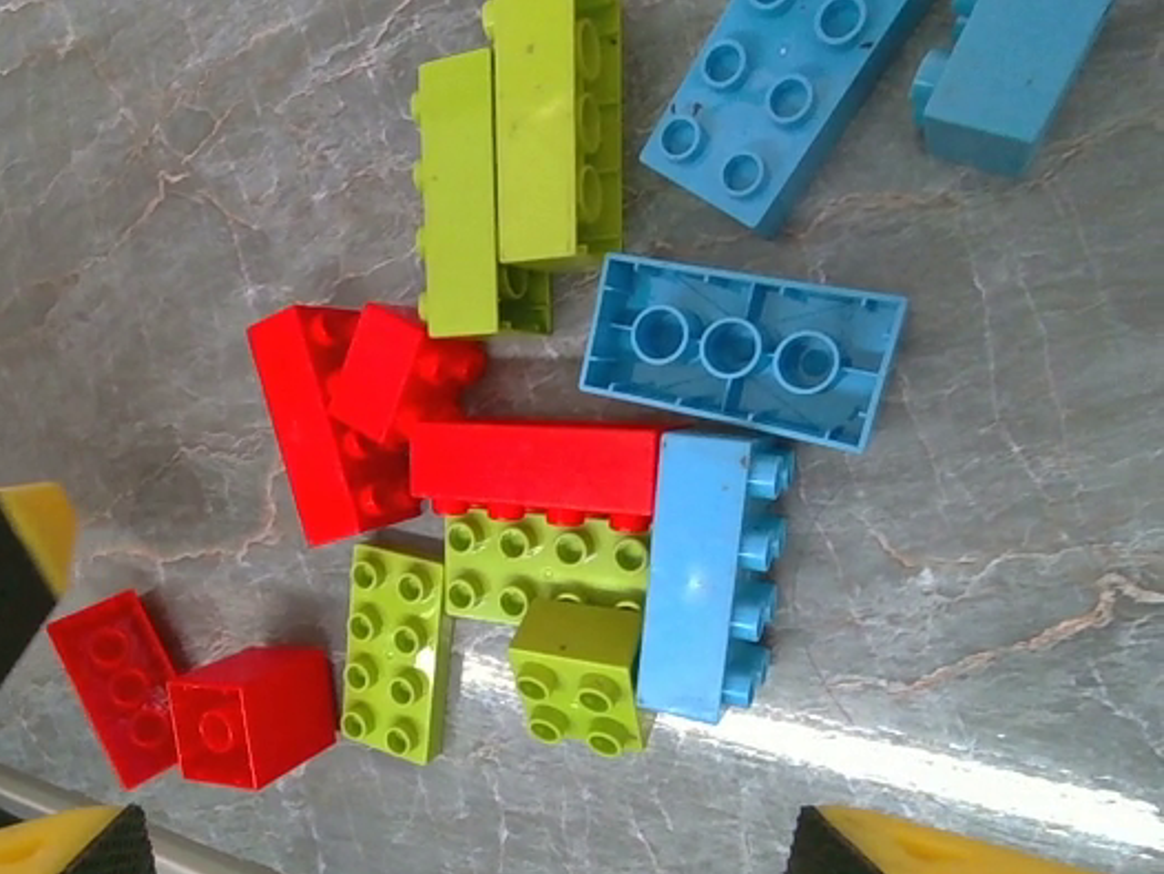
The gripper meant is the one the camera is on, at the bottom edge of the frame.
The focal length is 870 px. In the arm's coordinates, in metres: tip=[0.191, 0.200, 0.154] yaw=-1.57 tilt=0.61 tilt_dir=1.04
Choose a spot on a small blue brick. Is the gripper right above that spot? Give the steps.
Small blue brick: at (718, 536)
Going straight down, the gripper lands at: (729, 615)
Error right in the picture ~ -0.003 m
Error up in the picture ~ 0.017 m
Picture right, in the arm's axes = (cos(yaw), sin(yaw)) = (cos(-1.57), sin(-1.57)) = (0.001, -1.000)
Picture up, in the arm's axes = (-sin(yaw), cos(yaw)) = (1.000, 0.001)
Move = error right * picture right + error up * picture up = -0.003 * (0.001, -1.000) + 0.017 * (1.000, 0.001) = (0.017, 0.003) m
New position = tip + move = (0.191, 0.200) + (0.017, 0.003) = (0.208, 0.203) m
Length of the move = sqrt(0.017**2 + 0.003**2) = 0.017 m
Lined up (within 0.02 m)? 0.017 < 0.02, so yes
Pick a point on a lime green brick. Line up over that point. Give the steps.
Lime green brick: at (556, 40)
Going straight down, the gripper lands at: (729, 615)
Error right in the picture ~ -0.041 m
Error up in the picture ~ 0.123 m
Picture right, in the arm's axes = (cos(yaw), sin(yaw)) = (cos(-1.57), sin(-1.57)) = (0.001, -1.000)
Picture up, in the arm's axes = (-sin(yaw), cos(yaw)) = (1.000, 0.001)
Move = error right * picture right + error up * picture up = -0.041 * (0.001, -1.000) + 0.123 * (1.000, 0.001) = (0.123, 0.041) m
New position = tip + move = (0.191, 0.200) + (0.123, 0.041) = (0.314, 0.241) m
Length of the move = sqrt(0.123**2 + 0.041**2) = 0.130 m
Already lined up (within 0.02 m)? 0.130 >= 0.02, so no
